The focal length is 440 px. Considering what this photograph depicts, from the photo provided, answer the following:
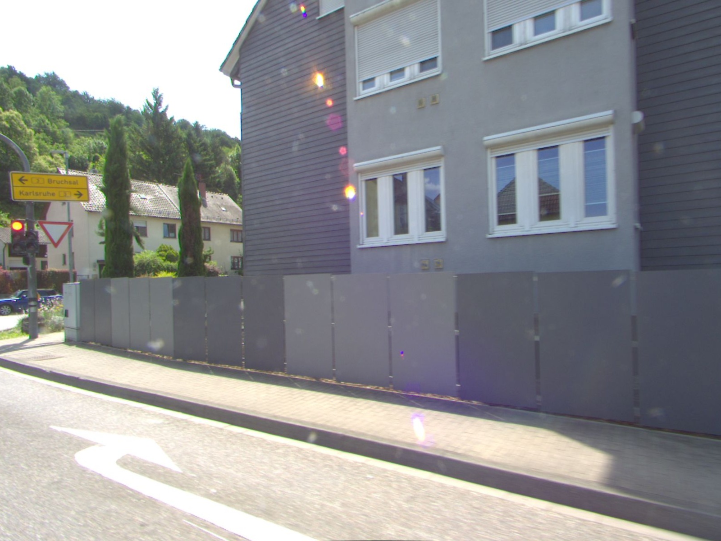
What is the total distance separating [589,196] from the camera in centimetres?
604

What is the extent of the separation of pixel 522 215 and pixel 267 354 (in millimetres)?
4333

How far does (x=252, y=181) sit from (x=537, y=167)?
7631 millimetres

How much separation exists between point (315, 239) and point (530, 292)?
6.54m

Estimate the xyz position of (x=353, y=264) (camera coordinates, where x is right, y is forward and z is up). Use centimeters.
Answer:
(-16, 982, 12)

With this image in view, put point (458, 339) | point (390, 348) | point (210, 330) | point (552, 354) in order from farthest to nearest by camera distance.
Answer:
point (210, 330) > point (390, 348) > point (458, 339) > point (552, 354)

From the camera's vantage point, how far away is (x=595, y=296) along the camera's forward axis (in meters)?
4.28

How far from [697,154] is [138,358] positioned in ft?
31.7

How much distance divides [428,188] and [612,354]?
14.1 ft

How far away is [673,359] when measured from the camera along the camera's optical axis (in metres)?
3.91

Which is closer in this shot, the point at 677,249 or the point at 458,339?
the point at 458,339

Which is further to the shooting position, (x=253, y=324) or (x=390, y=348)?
(x=253, y=324)

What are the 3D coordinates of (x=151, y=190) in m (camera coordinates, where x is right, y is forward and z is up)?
(-20.74, 44.86, 7.66)

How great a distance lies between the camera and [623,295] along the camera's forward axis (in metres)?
4.16

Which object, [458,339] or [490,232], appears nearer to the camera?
[458,339]

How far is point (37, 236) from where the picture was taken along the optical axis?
49.1 m

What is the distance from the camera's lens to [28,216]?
61.6 metres

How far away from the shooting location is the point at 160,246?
128ft

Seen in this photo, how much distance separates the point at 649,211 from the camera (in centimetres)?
654

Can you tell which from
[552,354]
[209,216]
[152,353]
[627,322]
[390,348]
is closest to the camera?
[627,322]

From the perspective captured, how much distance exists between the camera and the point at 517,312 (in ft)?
15.5

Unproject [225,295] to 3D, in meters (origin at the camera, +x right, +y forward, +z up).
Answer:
(-2.22, 7.35, -0.40)

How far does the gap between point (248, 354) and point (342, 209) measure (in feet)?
13.7
